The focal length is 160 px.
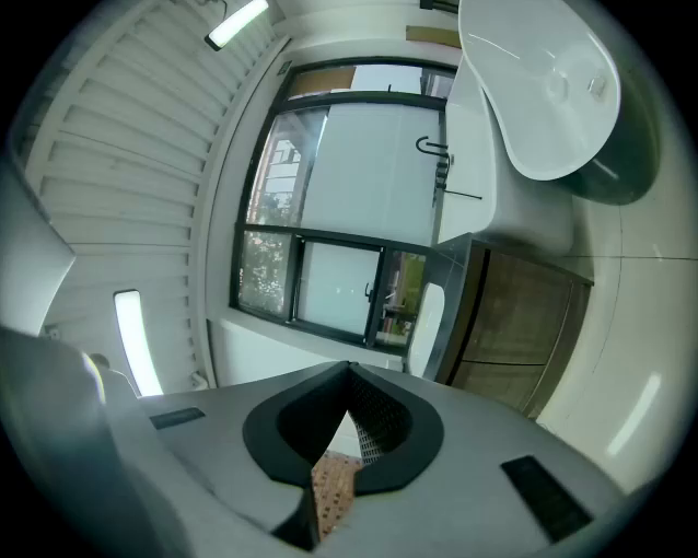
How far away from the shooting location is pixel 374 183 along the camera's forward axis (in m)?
1.696

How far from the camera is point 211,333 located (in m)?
2.033

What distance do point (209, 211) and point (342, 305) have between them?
213.1 centimetres

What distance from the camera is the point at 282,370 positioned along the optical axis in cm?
170.7

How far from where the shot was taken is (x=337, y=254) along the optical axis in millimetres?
1827

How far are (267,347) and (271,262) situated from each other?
41.50 inches

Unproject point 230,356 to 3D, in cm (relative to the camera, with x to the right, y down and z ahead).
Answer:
(-170.1, 111.1, 195.5)

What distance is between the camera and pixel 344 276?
1.827 meters

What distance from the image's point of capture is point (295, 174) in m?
1.908

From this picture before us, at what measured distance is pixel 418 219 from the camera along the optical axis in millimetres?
1618

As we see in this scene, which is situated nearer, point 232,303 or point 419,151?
point 419,151

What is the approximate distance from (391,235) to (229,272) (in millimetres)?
2298

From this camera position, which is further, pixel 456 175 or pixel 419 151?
pixel 419 151

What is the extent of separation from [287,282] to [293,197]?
1.088 meters

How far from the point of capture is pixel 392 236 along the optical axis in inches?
66.61

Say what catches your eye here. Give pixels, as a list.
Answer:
- sink (429, 317)

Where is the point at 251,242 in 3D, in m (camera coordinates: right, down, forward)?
(-1.362, -0.510, 2.081)
